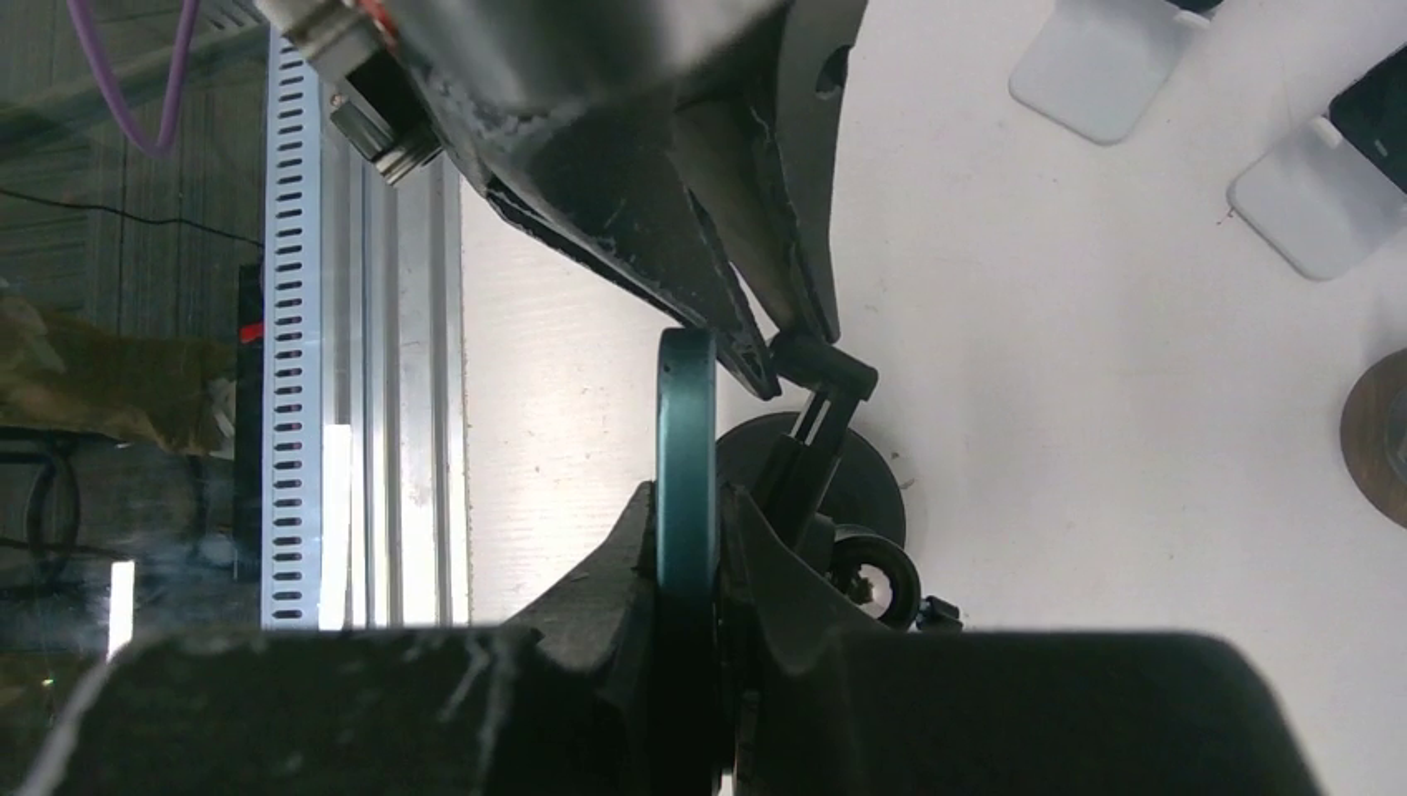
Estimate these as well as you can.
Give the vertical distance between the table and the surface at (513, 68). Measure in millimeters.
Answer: 323 millimetres
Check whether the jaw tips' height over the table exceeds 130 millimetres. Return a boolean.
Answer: true
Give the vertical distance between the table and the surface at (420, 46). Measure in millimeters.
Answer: 324 millimetres
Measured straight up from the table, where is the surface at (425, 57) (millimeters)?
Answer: 324 millimetres
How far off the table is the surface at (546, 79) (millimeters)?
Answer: 321 millimetres
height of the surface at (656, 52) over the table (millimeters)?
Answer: 316 millimetres
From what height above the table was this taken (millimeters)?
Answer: 380 millimetres
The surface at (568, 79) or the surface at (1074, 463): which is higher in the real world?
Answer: the surface at (568, 79)
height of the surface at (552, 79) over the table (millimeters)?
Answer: 321 millimetres
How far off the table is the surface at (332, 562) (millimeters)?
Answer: 0 millimetres
